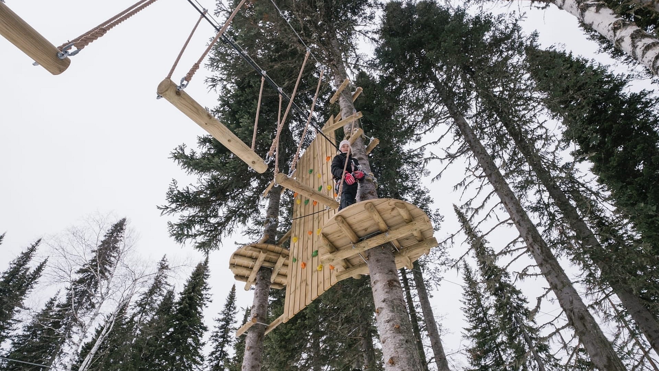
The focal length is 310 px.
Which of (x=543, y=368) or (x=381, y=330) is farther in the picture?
(x=543, y=368)

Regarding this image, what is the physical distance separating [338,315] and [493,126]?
630cm

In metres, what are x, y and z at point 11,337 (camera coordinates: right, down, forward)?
(-16.92, 8.06, 16.47)

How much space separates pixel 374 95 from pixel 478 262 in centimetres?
513

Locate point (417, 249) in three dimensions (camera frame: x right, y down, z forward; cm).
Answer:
(106, 77, 371)

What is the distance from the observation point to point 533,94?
7570 millimetres

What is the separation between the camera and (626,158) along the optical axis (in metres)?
7.02

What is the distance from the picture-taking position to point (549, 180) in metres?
6.89

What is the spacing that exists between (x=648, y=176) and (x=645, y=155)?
644mm

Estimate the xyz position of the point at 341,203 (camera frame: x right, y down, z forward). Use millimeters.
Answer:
(163, 242, 4152)

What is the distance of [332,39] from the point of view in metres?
7.75

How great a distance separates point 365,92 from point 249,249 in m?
5.27

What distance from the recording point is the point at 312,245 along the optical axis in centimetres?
511

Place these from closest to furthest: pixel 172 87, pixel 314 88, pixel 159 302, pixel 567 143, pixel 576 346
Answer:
pixel 172 87 → pixel 576 346 → pixel 567 143 → pixel 314 88 → pixel 159 302

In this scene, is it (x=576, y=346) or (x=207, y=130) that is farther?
(x=576, y=346)

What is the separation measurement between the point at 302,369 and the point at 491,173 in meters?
6.18

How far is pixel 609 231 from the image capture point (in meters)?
6.38

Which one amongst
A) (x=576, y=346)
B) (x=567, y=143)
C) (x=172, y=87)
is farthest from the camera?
(x=567, y=143)

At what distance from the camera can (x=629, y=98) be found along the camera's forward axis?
7492 mm

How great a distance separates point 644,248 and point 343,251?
18.2 ft

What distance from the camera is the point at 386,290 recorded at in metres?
3.15

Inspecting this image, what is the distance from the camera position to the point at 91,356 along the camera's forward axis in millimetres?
8531

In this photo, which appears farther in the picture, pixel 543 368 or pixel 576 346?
pixel 543 368
